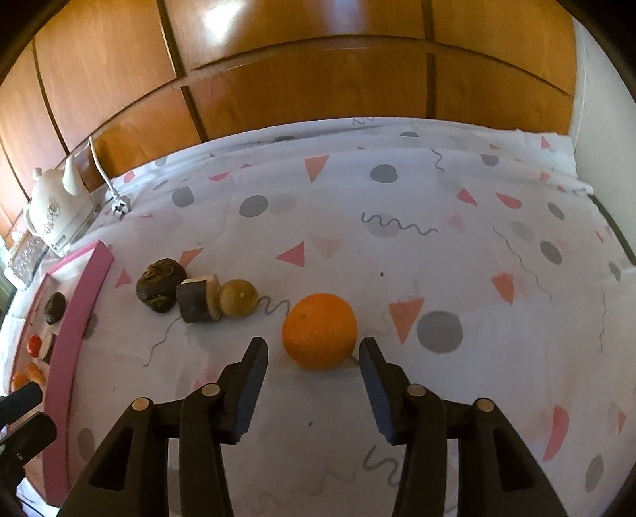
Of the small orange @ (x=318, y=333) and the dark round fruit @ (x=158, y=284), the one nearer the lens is the small orange.
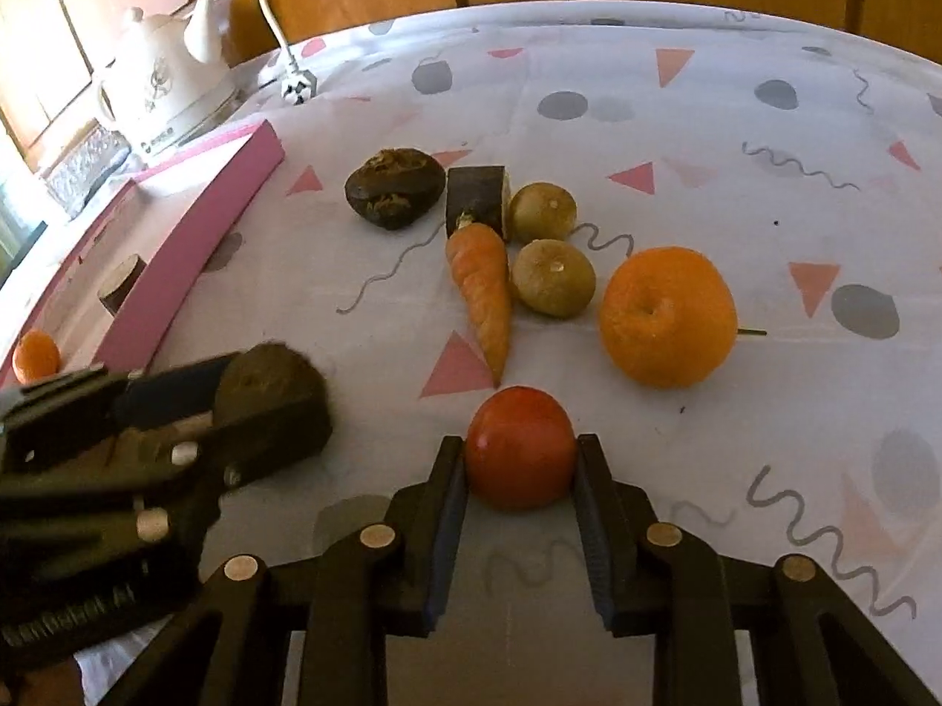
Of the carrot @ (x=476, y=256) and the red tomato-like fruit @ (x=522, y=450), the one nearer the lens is the red tomato-like fruit.
